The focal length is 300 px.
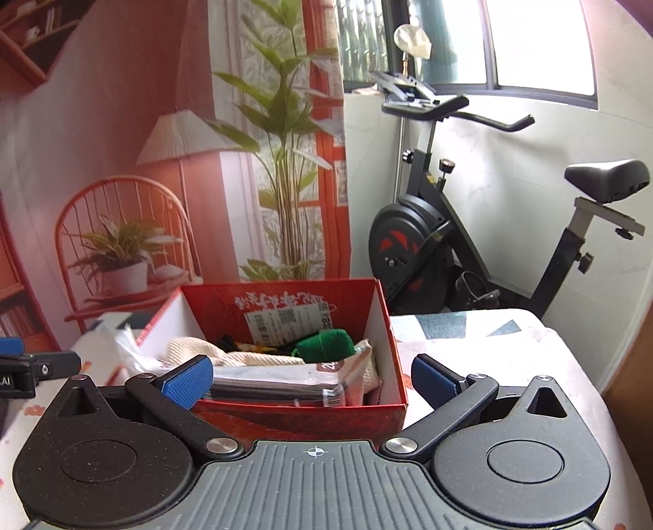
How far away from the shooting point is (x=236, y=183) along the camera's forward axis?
786 mm

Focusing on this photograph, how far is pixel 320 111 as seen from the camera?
0.788 metres

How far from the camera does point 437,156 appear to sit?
1063 millimetres

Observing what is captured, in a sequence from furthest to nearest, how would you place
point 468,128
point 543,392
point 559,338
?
point 468,128 → point 559,338 → point 543,392

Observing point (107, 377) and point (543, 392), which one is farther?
point (107, 377)

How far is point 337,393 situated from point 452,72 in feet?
4.925

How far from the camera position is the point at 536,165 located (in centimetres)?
76.1

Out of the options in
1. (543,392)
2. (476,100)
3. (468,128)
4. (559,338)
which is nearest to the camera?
(543,392)

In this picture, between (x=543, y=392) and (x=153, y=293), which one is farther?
(x=153, y=293)

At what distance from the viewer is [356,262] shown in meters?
1.450

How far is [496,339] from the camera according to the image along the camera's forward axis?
0.467 m

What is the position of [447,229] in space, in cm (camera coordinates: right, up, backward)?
(43.9, 18.3, -90.7)

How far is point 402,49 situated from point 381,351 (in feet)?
4.713

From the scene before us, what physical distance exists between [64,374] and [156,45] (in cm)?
79.8

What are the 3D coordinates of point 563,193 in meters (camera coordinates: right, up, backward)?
(0.807, 0.298, -0.695)

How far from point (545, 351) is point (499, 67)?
1.162 metres

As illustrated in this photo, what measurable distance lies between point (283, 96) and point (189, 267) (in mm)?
554

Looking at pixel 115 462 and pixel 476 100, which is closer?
pixel 115 462

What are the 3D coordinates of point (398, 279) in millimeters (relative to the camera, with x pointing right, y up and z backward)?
(342, 25, -1183)

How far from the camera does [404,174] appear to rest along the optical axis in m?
1.316

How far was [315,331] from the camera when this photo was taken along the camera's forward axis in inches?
18.36

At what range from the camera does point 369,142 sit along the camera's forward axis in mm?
1241

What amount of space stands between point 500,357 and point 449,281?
2.006ft
